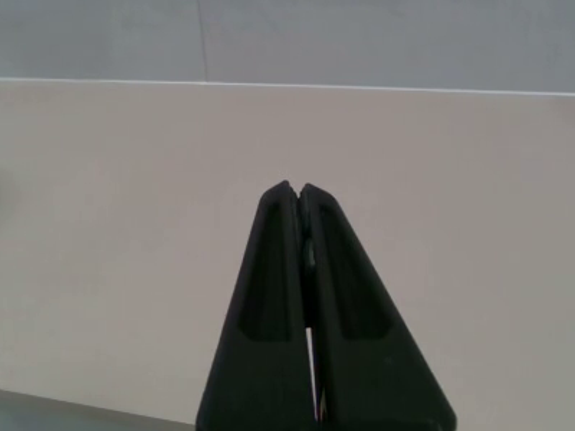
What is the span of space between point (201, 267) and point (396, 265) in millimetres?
174

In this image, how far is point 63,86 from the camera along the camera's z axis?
0.75 m

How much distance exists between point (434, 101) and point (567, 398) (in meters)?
0.45

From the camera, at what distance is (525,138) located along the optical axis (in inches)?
23.20

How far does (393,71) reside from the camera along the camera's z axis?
2.503 feet

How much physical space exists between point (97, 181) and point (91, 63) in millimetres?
404

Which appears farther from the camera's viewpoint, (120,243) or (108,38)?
(108,38)

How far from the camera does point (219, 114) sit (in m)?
0.65

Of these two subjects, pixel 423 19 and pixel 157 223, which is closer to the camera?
pixel 157 223

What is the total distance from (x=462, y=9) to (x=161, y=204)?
52.6 centimetres

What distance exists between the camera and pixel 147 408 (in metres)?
0.32

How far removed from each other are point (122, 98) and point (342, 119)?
0.34 meters

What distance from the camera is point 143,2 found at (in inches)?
29.43

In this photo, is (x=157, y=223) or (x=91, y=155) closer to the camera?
(x=157, y=223)

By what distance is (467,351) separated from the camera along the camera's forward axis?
35.4cm

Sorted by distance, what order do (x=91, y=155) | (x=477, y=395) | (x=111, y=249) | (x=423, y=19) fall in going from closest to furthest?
(x=477, y=395)
(x=111, y=249)
(x=91, y=155)
(x=423, y=19)

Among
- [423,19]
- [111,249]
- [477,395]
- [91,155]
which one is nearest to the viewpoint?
[477,395]

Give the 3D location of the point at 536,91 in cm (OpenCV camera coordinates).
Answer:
(39.1, -19.6, 75.2)

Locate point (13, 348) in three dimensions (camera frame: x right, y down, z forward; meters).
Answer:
(-0.217, 0.105, 0.358)

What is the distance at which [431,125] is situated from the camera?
2.026 ft

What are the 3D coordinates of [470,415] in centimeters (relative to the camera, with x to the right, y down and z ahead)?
(12.1, 13.3, 31.6)

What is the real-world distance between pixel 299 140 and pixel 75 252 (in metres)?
0.30

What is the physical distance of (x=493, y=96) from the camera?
675 millimetres
